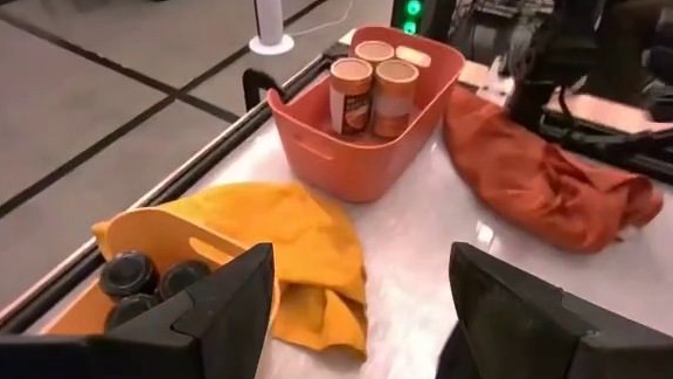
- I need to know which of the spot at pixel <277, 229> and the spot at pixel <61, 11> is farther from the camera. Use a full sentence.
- Of the pair the spot at pixel <277, 229> and the spot at pixel <61, 11>, the one farther out is the spot at pixel <61, 11>.
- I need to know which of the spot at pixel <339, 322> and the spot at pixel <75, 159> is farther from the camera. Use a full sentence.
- Of the pair the spot at pixel <339, 322> and the spot at pixel <75, 159>, the one farther out is the spot at pixel <75, 159>.
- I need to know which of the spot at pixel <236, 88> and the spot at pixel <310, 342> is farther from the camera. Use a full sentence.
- Of the pair the spot at pixel <236, 88> and the spot at pixel <310, 342>, the one farther out is the spot at pixel <236, 88>.
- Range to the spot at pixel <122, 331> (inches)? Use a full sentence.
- Relative to the camera, the spot at pixel <122, 331> sits at a depth of 2.3 inches.
